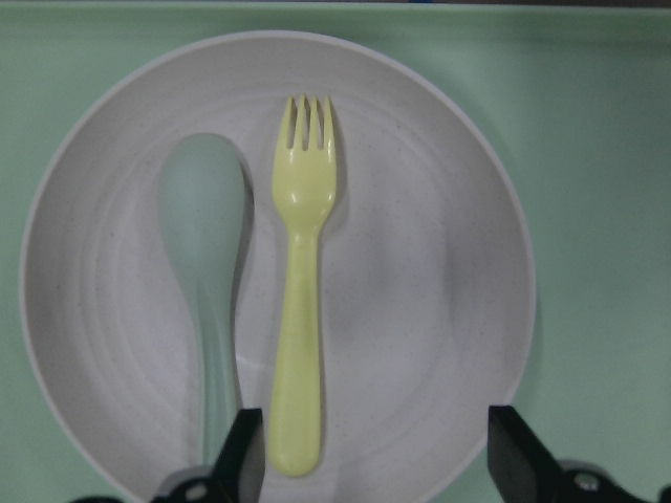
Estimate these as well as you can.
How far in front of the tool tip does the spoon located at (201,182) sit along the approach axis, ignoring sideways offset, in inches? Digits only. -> 2.1
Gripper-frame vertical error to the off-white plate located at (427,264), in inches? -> up 1.9
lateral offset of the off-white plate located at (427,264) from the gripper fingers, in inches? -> right 1.0
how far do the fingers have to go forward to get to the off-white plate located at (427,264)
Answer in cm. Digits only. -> 5.8
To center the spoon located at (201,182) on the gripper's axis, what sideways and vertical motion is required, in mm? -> left 70, up 82
